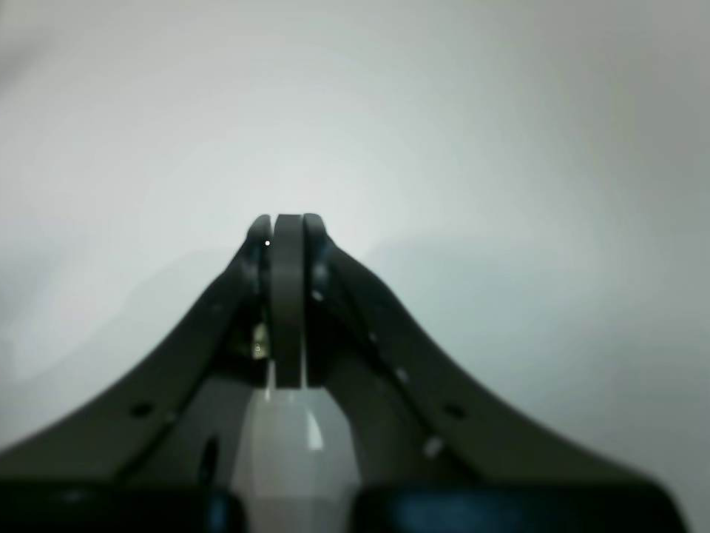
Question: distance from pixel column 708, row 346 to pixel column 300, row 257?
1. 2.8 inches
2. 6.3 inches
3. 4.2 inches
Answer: 2. 6.3 inches

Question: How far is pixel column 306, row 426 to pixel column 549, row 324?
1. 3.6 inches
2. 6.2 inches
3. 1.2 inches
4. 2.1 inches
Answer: 1. 3.6 inches

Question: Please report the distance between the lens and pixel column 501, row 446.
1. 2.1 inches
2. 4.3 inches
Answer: 1. 2.1 inches

